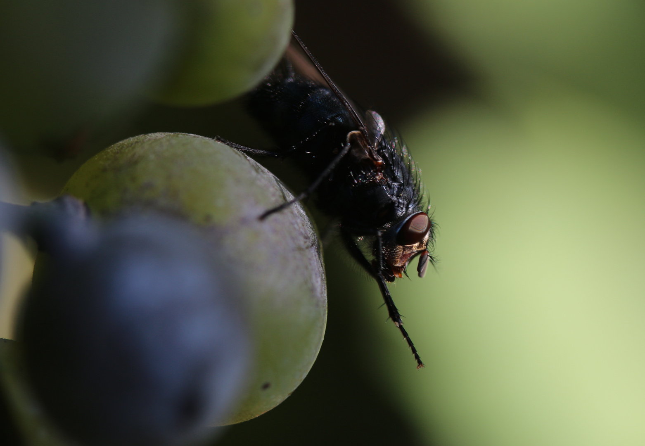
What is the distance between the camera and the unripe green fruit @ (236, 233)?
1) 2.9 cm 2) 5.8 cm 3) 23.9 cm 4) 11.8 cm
1) 2.9 cm
